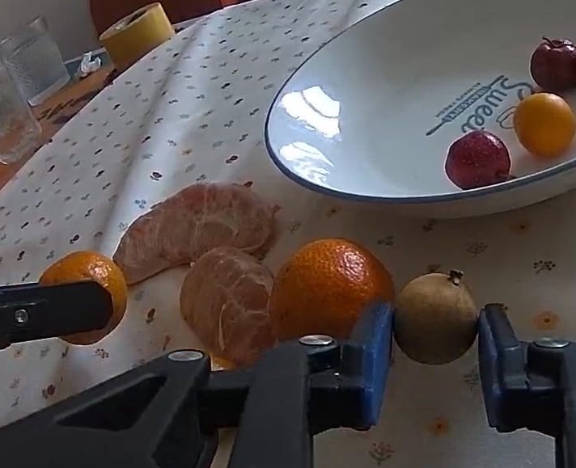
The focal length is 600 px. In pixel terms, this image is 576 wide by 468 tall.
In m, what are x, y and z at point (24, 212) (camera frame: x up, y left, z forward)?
(0.012, 0.215, 0.455)

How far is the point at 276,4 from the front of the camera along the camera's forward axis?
0.592 metres

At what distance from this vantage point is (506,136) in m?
0.248

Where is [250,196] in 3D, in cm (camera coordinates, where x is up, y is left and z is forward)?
(1.8, 1.8, 28.4)

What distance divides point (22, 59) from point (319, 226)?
645mm

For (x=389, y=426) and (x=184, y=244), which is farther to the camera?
(x=184, y=244)

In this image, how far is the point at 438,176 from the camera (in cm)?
25.1

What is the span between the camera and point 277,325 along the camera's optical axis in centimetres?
19.6

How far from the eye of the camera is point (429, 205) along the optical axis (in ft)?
0.647

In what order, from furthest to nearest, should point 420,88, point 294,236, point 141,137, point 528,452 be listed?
point 141,137, point 420,88, point 294,236, point 528,452

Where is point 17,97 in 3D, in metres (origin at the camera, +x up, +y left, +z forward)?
(0.133, 0.296, 0.588)

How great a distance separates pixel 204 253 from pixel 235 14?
1.415ft

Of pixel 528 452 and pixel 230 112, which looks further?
pixel 230 112

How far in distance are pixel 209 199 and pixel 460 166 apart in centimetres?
12.8

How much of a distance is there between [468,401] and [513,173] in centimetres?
10.2

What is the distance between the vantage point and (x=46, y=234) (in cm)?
39.9

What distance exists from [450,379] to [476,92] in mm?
165

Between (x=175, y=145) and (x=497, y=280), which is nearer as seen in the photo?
(x=497, y=280)

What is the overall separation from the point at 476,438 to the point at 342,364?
82mm

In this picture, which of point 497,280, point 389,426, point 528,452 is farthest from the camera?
point 497,280

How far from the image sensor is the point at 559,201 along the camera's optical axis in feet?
0.695

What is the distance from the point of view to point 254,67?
467mm

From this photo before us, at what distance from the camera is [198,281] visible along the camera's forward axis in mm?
253
